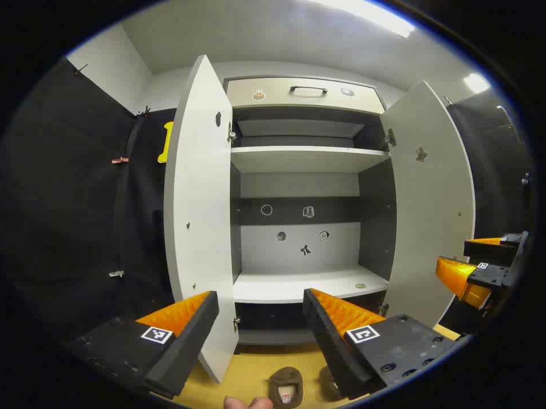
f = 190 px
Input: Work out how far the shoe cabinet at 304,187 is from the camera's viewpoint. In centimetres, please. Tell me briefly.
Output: In camera coordinates, the shoe cabinet at 304,187 has a depth of 72.3 cm.
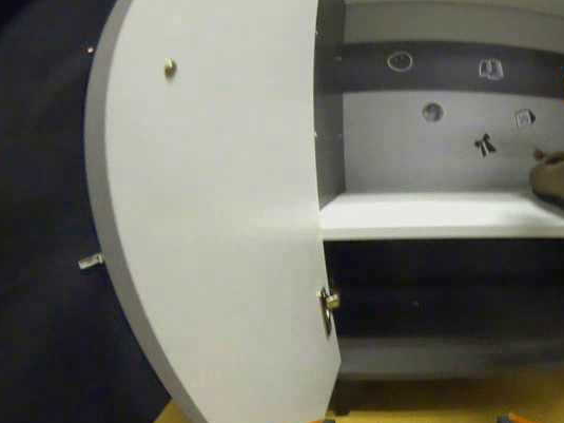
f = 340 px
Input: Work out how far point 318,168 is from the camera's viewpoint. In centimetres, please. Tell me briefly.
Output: In camera coordinates, point 318,168 has a depth of 43.3 cm.
